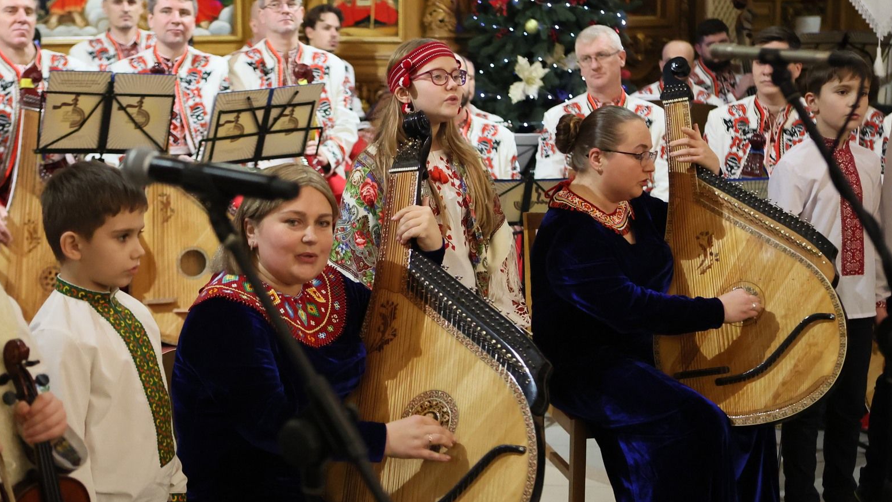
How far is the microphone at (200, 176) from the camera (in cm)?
153.2
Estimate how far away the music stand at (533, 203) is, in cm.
475.4
